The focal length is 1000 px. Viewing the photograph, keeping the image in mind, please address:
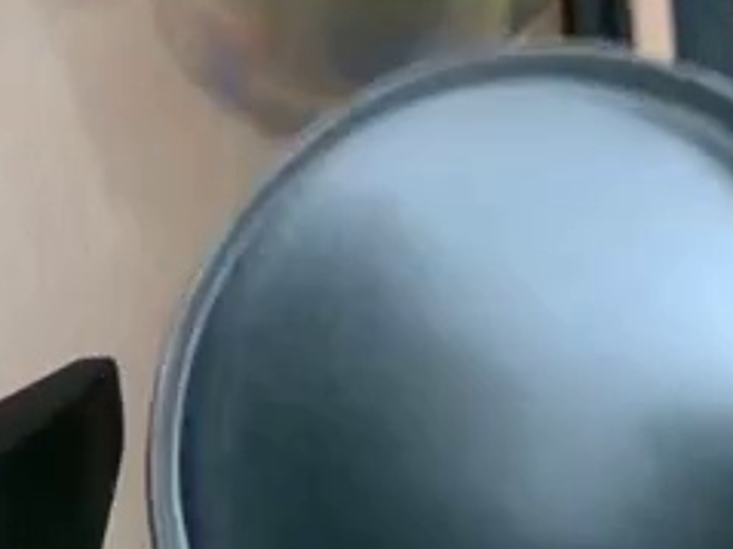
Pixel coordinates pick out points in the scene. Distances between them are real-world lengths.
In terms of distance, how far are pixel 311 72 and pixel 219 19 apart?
0.046 feet

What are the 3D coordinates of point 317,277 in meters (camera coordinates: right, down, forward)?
(-0.004, 0.000, 0.080)

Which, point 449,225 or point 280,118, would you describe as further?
point 280,118

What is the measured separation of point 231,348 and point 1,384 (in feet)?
0.340

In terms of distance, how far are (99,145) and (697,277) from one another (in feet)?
0.393

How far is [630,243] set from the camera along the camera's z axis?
0.082m

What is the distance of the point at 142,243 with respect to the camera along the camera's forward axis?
173 millimetres

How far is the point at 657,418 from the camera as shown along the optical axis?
8.0cm

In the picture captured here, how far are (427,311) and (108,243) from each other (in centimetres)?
10.5

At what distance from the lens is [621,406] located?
0.080 metres

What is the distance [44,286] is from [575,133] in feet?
0.377

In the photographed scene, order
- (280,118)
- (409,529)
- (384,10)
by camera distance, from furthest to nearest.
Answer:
(280,118) → (384,10) → (409,529)

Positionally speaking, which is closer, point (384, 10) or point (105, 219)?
point (384, 10)

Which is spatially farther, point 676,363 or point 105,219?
point 105,219

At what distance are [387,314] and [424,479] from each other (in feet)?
0.044

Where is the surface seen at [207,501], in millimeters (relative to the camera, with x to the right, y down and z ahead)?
(-12, 17, 78)

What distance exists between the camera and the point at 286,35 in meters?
0.123

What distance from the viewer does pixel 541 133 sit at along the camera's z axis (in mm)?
82

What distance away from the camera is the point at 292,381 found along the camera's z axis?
0.079 meters

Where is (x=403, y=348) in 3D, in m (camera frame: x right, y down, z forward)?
(0.003, 0.006, 0.080)

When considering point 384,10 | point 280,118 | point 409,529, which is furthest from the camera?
point 280,118

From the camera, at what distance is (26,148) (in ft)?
0.563

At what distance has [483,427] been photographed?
80 mm
